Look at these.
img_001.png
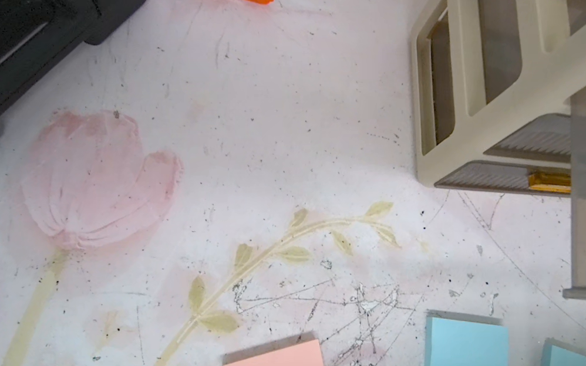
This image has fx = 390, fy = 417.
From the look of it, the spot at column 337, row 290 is 33 cm from the camera.
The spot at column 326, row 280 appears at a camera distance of 33 cm.
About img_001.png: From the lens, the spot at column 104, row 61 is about 36 cm away.
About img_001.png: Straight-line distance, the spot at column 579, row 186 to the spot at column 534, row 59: 7 cm.
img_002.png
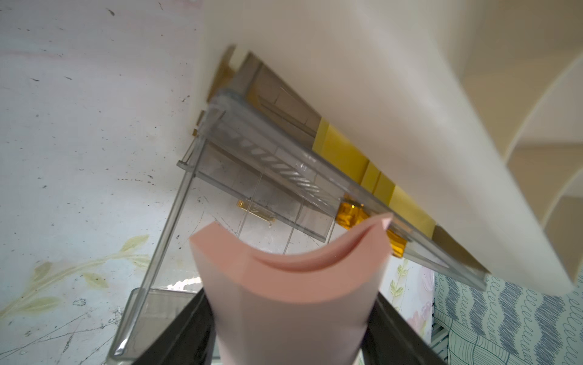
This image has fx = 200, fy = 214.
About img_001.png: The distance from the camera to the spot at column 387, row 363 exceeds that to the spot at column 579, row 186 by 12 cm.
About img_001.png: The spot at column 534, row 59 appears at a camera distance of 22 cm.
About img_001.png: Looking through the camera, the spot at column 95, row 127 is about 34 cm away.
